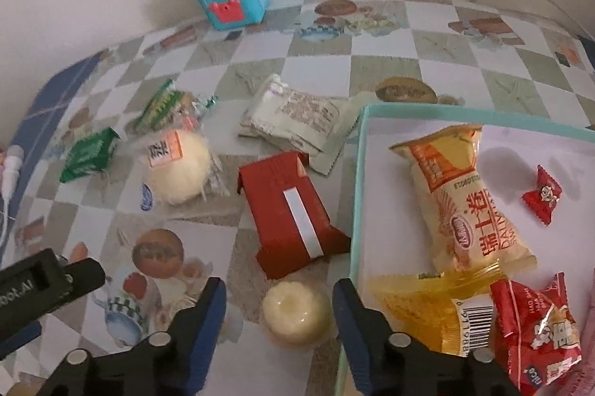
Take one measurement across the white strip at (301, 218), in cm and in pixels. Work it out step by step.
True size ≈ 4.4 cm
Edges: (289, 189), (317, 257)
Size in the image = √((317 − 289)² + (257 − 189)²) = 74 px
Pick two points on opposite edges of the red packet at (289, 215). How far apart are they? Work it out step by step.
True size ≈ 7.3 cm
Edges: (267, 158), (308, 263)
Size in the image = √((308 − 267)² + (263 − 158)²) = 113 px
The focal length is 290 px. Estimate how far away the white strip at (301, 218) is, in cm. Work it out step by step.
Depth = focal length × true size / size in the image = 290 × 4.4 / 74 = 17.2 cm
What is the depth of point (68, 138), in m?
0.337
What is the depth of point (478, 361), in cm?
6.0
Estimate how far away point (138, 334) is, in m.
0.189
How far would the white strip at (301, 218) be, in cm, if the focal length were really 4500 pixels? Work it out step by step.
Depth = focal length × true size / size in the image = 4500 × 4.4 / 74 = 267.6 cm
